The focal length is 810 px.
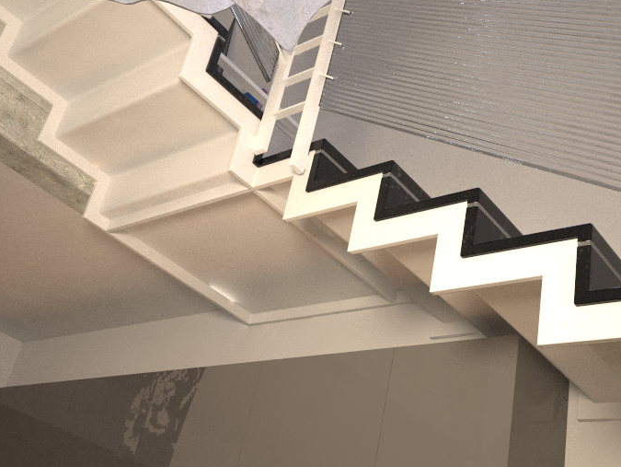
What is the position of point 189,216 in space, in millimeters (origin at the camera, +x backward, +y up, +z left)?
(-3110, 63, 462)

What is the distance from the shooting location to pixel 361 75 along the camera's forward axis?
2.57 metres

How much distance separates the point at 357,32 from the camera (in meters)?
2.71

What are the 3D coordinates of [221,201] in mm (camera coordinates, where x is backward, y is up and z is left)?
(-2960, 117, 325)

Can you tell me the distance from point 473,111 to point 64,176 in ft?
5.66

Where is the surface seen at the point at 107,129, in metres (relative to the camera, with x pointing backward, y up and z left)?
(-3.02, 0.39, 0.76)

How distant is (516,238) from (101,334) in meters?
3.21

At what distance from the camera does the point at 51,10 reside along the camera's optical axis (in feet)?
9.73

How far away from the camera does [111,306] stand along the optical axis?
4.27m

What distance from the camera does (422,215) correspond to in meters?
2.16

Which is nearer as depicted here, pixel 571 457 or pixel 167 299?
pixel 571 457

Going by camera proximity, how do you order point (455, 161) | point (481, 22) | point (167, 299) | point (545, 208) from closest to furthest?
point (481, 22)
point (545, 208)
point (455, 161)
point (167, 299)

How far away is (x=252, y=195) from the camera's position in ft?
9.46

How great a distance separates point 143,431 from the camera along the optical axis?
3.31m

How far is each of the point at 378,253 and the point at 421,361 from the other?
0.38m

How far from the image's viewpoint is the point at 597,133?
1.86m

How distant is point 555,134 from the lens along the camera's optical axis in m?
1.94

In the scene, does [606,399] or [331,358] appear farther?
[331,358]

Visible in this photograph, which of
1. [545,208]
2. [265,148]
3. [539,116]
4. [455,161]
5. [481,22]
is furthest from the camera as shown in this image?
[455,161]

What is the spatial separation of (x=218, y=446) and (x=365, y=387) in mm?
663

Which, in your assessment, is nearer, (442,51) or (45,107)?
(442,51)

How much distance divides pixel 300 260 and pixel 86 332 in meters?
2.01

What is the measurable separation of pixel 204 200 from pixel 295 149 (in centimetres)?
48
